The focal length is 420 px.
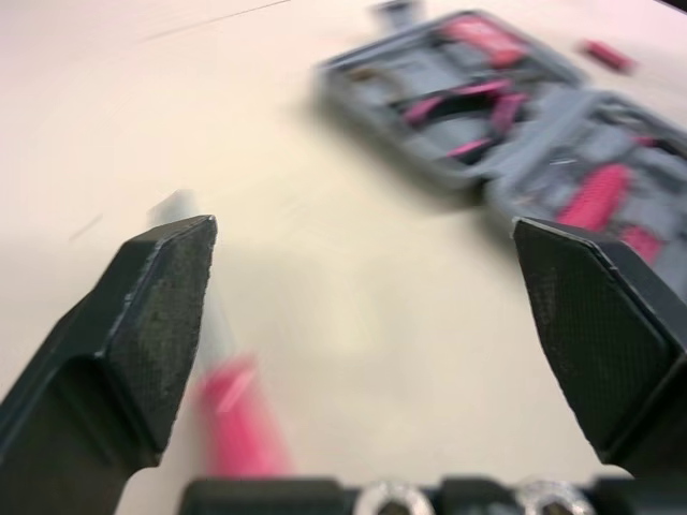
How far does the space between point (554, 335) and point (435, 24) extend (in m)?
0.338

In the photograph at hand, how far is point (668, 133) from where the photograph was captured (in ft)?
0.968

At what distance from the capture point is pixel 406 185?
229 mm

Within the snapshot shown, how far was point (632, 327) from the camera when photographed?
0.060 meters

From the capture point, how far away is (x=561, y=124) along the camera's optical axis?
0.289 m

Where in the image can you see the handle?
(242, 425)

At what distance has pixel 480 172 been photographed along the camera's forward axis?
236 millimetres

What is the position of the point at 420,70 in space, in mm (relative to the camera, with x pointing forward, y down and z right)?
(300, -134, 55)

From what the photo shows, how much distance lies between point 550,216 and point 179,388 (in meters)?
0.207

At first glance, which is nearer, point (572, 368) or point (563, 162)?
point (572, 368)

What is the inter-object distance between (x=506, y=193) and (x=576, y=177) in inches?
2.48

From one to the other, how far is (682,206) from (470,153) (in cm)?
13.8

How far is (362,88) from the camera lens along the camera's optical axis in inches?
10.58

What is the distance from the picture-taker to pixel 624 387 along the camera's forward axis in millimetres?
62

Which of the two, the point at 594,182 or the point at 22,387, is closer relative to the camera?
the point at 22,387

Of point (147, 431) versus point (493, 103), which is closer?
point (147, 431)

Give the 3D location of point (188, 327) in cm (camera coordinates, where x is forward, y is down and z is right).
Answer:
(8.0, 1.4, -3.0)

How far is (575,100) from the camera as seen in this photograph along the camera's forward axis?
0.313 meters
